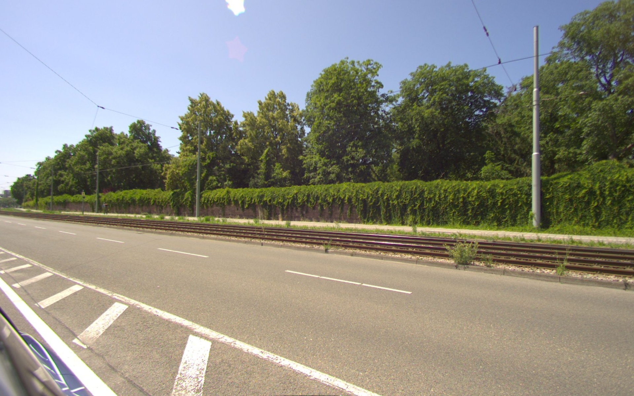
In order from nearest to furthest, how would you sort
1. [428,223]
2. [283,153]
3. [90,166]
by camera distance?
[428,223] → [283,153] → [90,166]

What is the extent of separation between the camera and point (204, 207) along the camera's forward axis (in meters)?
36.4

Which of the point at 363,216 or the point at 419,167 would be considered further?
the point at 419,167

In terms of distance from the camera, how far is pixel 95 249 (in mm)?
10958

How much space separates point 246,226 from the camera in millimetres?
23621

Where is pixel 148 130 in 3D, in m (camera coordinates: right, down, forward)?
(-33.32, -13.23, 67.07)

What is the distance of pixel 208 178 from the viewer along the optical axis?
38.3m

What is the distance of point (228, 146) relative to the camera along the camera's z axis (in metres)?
40.4

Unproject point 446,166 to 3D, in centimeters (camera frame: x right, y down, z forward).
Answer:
(1177, -255, 2875)

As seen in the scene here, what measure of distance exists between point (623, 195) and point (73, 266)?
2122 cm

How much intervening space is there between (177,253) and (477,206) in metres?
16.3

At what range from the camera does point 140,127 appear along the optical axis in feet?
220

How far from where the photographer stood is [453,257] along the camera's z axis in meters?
9.58

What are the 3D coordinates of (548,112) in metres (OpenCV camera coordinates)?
(16.04, -5.60, 22.33)

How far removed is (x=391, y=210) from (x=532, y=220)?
26.4ft

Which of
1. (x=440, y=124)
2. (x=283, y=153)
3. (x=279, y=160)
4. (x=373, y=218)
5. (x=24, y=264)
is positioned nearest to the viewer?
(x=24, y=264)

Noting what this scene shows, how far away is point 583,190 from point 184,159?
37152 millimetres

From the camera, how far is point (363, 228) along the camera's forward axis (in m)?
20.4

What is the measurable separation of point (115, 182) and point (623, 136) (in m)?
71.6

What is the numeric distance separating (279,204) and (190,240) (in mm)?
14827

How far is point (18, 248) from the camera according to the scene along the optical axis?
36.7 ft
